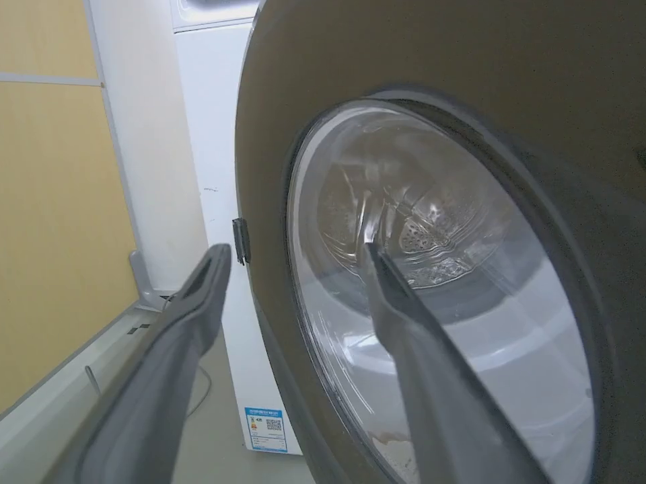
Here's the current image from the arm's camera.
i need the depth for pixel column 48, row 359
(in cm) Roughly is fine.
Answer:
77 cm
How much distance separates the camera from pixel column 15, row 91? (in cm) Roughly is fine.
Answer:
65 cm
how far past pixel column 26, row 135 is pixel column 75, row 396, depth-wise
(in cm) Roughly is fine.
Answer:
12 cm
Find the distance between pixel column 72, row 151 and pixel column 75, row 396. (in cm) Roughly is fine.
Answer:
65 cm
